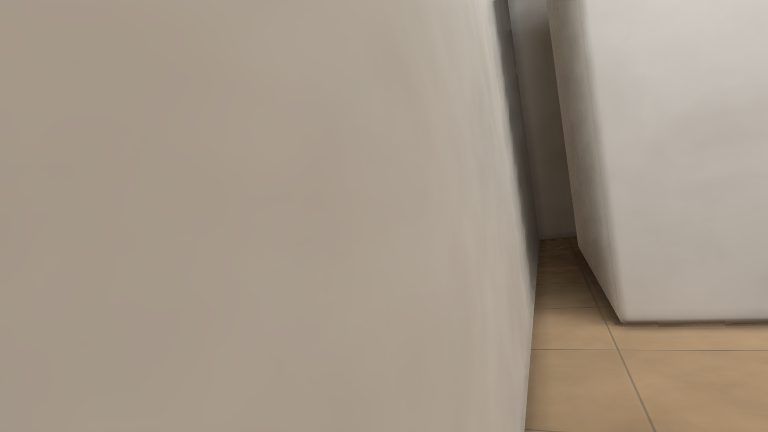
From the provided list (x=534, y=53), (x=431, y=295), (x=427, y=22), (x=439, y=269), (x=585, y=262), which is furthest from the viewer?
(x=534, y=53)

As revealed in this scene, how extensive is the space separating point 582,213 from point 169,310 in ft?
5.954

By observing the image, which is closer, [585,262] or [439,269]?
[439,269]

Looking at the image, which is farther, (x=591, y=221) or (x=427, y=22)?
(x=591, y=221)

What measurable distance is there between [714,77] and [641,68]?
146 millimetres

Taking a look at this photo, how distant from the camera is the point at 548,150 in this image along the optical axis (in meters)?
2.768

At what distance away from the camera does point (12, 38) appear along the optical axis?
0.063 meters

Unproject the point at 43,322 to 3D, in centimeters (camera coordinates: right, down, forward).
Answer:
(-5.4, 1.7, 6.2)

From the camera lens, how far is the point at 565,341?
0.954m

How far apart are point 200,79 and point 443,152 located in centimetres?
25.9

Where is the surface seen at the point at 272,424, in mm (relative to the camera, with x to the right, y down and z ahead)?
(-30, 56, 107)

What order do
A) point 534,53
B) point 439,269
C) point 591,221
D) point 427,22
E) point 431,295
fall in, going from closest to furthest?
1. point 431,295
2. point 439,269
3. point 427,22
4. point 591,221
5. point 534,53

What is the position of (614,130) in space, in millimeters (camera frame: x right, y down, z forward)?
(563, -209, 969)

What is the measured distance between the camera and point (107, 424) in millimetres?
69

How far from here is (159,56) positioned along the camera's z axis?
88 millimetres

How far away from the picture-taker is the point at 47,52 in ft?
0.222

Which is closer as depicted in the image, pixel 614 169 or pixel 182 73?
pixel 182 73

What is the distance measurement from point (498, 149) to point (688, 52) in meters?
0.532

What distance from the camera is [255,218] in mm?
111

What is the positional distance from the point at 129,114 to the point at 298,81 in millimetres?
69

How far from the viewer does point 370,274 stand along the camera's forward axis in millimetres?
175

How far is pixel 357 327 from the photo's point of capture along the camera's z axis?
6.22 inches

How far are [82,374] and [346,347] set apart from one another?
0.092 metres
